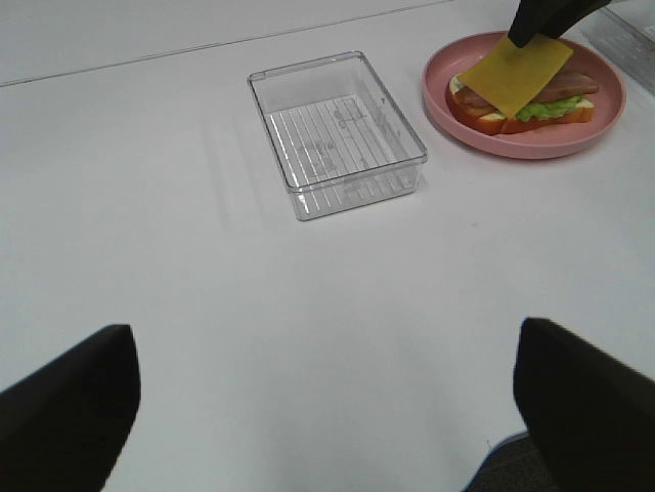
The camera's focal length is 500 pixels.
Input: Tell me the distance from the viewpoint to the surface at x=419, y=158. Use a full sentence.
Output: The distance from the camera to the surface at x=419, y=158 comes out to 45.4 centimeters.
Input: Tell me the distance from the viewpoint to the surface at x=537, y=286. Use a full sentence.
Output: The distance from the camera to the surface at x=537, y=286 comes out to 41.7 centimeters.
Input: Tell me the distance from the viewpoint to the surface at x=216, y=234. Use a full sentence.
Output: The distance from the camera to the surface at x=216, y=234 comes out to 46.9 centimeters.
